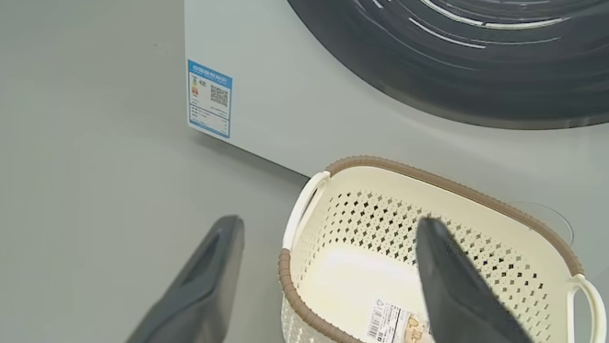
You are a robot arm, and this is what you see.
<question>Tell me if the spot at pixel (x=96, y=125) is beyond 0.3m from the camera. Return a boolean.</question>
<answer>True</answer>
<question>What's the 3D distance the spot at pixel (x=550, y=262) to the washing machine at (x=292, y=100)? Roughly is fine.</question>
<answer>34cm</answer>
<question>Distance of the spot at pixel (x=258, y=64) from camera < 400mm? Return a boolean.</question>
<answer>False</answer>
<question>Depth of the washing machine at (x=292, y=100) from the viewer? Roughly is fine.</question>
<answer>55cm</answer>
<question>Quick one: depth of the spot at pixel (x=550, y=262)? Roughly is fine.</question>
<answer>46cm</answer>
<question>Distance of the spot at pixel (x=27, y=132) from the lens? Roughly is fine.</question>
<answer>64cm</answer>
